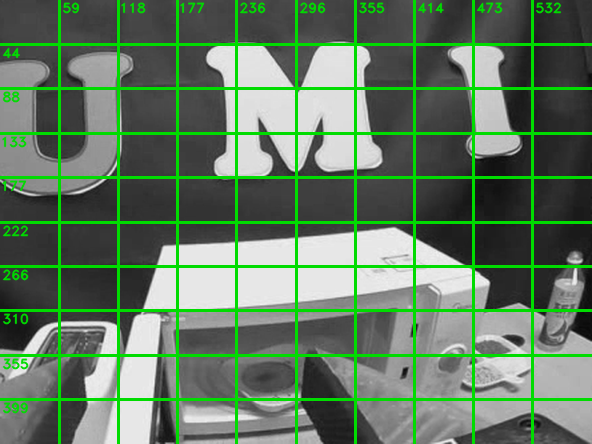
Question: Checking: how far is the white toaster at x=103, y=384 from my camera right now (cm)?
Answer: 37.6

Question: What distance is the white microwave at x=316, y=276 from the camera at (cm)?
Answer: 48.5

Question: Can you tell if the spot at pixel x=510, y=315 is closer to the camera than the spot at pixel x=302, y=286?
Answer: No.

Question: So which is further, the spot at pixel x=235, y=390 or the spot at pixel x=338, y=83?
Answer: spot at pixel x=338, y=83

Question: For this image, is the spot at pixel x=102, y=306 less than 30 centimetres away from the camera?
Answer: No.

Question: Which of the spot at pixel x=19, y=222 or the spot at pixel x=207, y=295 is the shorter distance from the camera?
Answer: spot at pixel x=207, y=295

